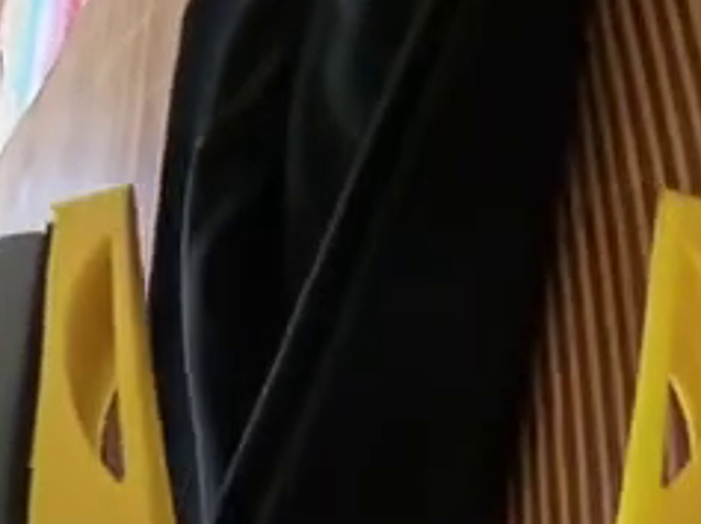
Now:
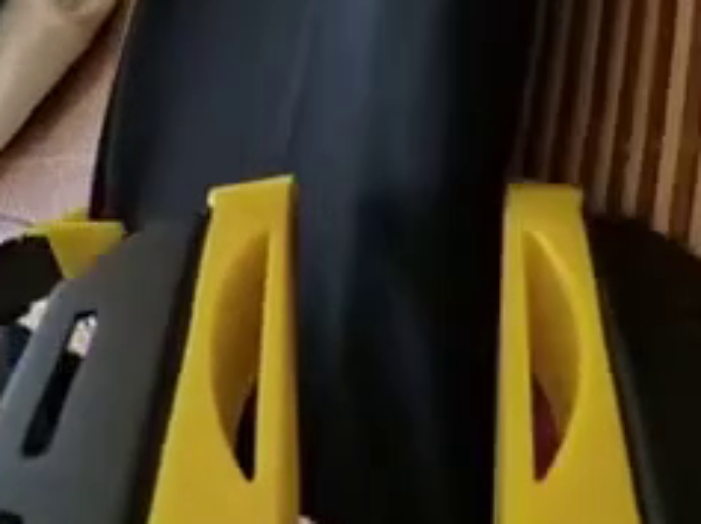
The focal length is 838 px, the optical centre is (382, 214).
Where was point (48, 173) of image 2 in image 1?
out of view
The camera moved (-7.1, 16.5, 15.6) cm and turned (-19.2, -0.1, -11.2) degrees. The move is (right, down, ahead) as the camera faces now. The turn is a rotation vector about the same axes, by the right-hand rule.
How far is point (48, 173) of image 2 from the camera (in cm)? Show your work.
Match in image 1: out of view, so can't triangulate
Depth ≈ 43.8 cm
